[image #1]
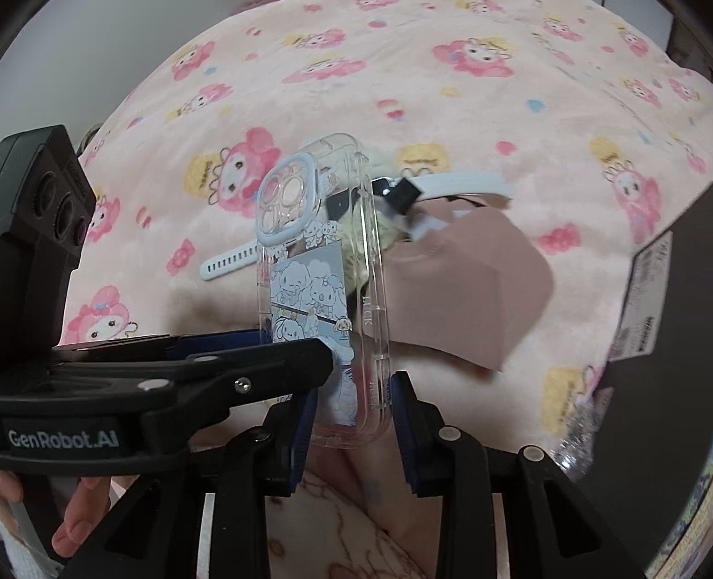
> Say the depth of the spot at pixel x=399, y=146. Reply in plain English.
The camera is 8.1 inches from the spot at pixel x=399, y=146.
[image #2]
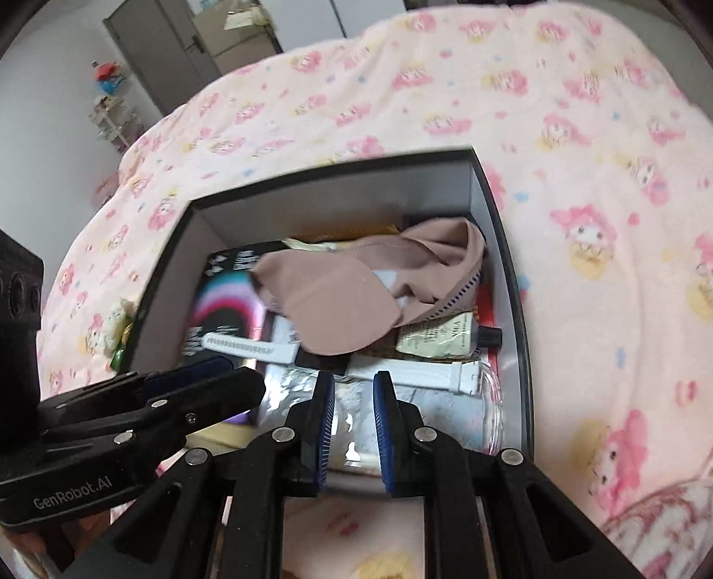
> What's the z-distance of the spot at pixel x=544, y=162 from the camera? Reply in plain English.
The camera is 11.4 inches from the spot at pixel x=544, y=162.
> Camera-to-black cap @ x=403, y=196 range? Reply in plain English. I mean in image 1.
Somewhere near 5.3 inches.
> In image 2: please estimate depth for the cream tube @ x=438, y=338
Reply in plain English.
About 6.9 inches from the camera.
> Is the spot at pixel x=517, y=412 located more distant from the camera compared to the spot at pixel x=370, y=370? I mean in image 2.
No
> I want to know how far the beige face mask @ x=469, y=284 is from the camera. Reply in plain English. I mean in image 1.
I'd estimate 4.5 inches.
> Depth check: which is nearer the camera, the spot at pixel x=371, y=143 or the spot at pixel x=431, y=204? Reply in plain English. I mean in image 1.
The spot at pixel x=431, y=204 sits closer.
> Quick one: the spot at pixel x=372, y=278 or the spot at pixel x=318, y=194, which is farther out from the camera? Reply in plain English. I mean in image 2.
The spot at pixel x=318, y=194, by depth.
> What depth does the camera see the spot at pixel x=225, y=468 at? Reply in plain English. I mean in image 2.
About 2.4 inches from the camera.
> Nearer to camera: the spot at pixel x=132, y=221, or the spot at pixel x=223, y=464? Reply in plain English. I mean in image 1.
Looks like the spot at pixel x=223, y=464.
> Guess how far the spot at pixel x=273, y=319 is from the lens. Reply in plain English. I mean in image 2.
Estimated at 9.7 inches.
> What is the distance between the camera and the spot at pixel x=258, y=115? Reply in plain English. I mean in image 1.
I'd estimate 8.6 inches.
